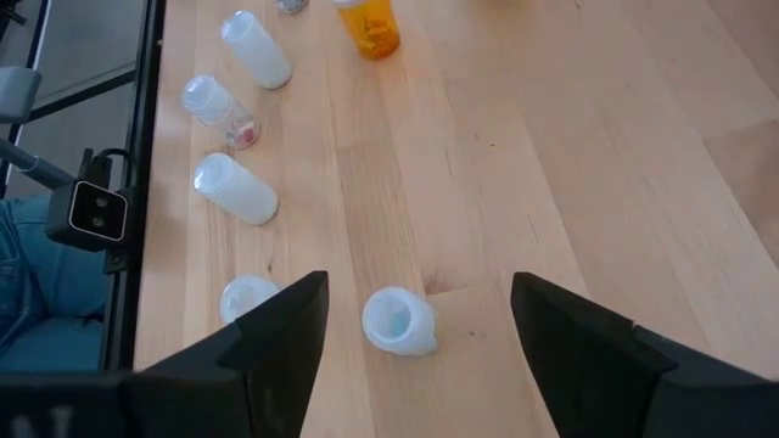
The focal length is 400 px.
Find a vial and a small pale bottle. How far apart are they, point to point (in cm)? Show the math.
Vial: at (209, 102), depth ≈ 29.8 cm
Small pale bottle: at (256, 48), depth ≈ 32.0 cm
Gap in the image plane ≈ 5.8 cm
Depth gap = 32.0 − 29.8 = 2.2 cm
Distance = √(gap in the image plane² + depth gap²) = √(5.8² + 2.2²) = 6.2 cm
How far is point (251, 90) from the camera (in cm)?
37.0
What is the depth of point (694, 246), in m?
0.224
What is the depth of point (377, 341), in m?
0.195
